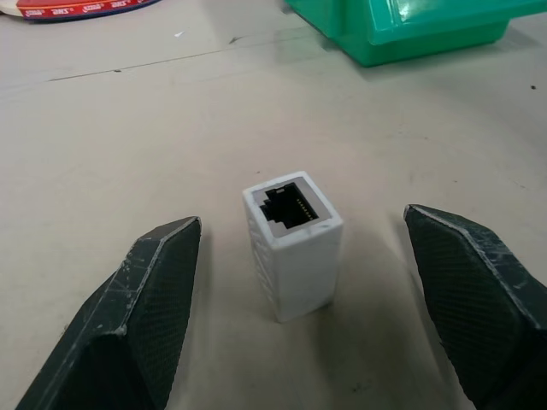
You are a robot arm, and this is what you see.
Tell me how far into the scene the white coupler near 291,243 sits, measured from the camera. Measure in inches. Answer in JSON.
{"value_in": 3.0}
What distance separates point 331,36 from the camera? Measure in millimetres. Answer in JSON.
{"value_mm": 207}
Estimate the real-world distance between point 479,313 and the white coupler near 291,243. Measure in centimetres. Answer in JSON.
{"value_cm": 4.0}
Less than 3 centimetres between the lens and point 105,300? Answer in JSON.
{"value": false}
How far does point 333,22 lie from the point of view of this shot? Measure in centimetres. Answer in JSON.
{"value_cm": 19.9}
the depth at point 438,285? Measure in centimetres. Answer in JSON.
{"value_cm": 8.0}
